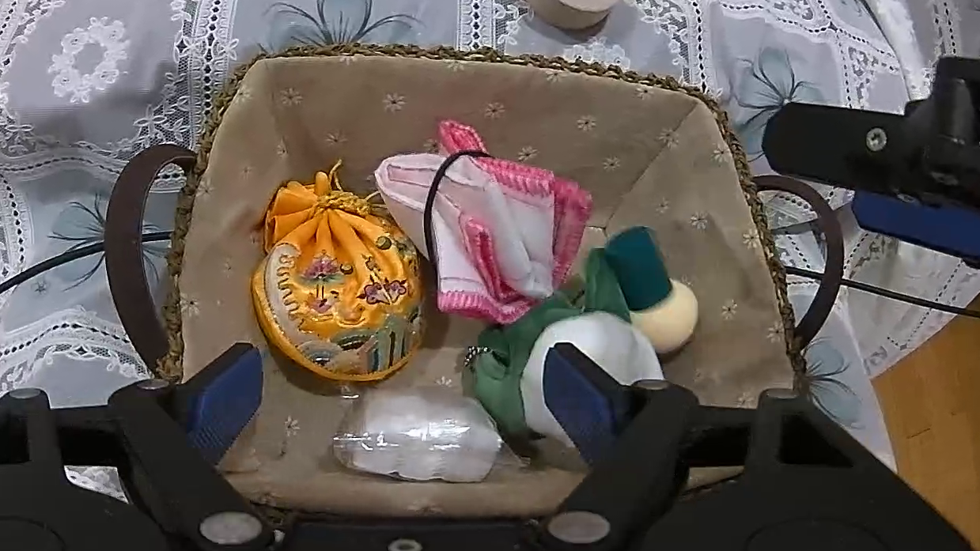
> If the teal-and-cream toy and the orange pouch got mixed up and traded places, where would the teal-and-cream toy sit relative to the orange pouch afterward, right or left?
left
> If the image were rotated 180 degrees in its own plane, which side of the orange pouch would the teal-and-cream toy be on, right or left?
left
